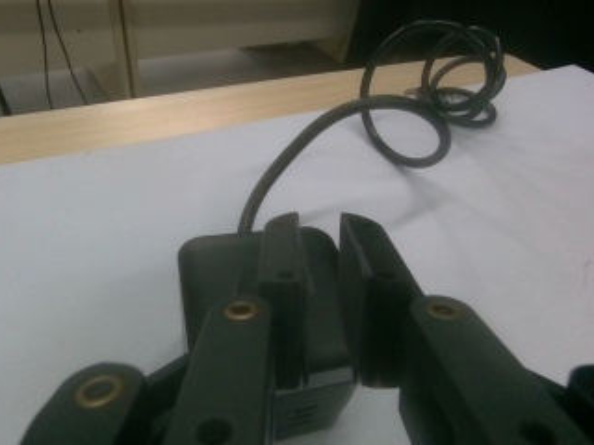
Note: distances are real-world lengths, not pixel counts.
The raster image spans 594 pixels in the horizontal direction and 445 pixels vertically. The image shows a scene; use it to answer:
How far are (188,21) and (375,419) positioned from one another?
141.8 cm

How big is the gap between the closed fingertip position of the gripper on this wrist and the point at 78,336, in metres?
0.126

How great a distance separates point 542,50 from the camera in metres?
0.960

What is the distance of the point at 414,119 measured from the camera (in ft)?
1.189

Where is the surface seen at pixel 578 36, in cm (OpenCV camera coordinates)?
(60.3, -40.1, 88.4)

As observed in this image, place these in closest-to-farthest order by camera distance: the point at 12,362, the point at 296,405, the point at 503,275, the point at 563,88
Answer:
the point at 296,405
the point at 12,362
the point at 503,275
the point at 563,88

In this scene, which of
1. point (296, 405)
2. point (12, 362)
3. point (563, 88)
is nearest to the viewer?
point (296, 405)

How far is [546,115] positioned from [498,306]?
11.04 inches

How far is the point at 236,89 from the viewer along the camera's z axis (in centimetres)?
39.6

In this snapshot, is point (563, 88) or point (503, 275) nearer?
point (503, 275)

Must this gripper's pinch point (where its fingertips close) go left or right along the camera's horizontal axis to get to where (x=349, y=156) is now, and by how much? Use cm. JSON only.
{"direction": "right", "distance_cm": 3.4}

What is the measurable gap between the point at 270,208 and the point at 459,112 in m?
0.203

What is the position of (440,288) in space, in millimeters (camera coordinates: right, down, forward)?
(79, 36, 226)

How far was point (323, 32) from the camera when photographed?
1.624m

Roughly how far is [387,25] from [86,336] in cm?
149.3

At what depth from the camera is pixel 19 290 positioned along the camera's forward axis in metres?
0.184

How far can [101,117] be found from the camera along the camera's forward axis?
330 millimetres

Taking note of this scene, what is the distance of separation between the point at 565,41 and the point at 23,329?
3.675 feet

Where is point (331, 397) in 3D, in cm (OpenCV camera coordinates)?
(1.2, 6.0, 13.7)

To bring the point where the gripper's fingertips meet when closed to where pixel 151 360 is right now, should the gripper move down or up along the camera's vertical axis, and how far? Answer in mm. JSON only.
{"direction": "down", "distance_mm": 52}

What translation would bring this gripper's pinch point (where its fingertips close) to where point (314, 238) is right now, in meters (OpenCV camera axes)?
(0.002, -0.001, 0.043)

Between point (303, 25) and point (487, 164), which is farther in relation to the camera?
point (303, 25)

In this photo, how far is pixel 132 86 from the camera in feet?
4.330

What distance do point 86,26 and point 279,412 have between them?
4.422ft

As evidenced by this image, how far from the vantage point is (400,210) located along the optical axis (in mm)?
268

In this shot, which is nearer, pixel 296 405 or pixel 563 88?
pixel 296 405

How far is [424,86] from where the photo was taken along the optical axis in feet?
1.250
